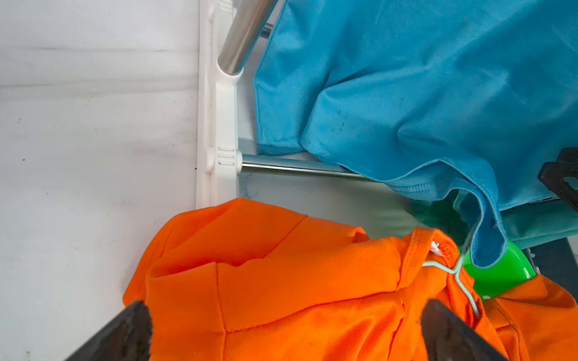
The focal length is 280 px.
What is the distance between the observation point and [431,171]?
26.3cm

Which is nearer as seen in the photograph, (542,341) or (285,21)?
(285,21)

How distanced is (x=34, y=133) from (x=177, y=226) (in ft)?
0.432

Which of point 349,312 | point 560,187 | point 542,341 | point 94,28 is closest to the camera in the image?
point 349,312

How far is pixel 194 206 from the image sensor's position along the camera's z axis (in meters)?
0.251

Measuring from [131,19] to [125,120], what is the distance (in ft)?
0.343

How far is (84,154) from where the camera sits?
0.218 meters

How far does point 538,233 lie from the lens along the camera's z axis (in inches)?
12.82

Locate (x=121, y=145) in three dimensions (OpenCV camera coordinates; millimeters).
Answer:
(-142, -29, 233)

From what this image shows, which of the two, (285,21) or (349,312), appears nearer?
(349,312)

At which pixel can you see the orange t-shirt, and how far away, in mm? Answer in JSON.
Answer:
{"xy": [303, 261], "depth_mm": 161}

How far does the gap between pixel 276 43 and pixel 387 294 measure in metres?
0.235

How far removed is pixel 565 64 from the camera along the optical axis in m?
0.232

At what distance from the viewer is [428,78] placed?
0.929 feet

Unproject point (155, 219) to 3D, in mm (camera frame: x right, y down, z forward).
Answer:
(-111, 30, 233)

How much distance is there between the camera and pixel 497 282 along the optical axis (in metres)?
0.346

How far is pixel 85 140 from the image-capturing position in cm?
22.1

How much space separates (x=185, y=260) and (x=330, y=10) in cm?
23.4
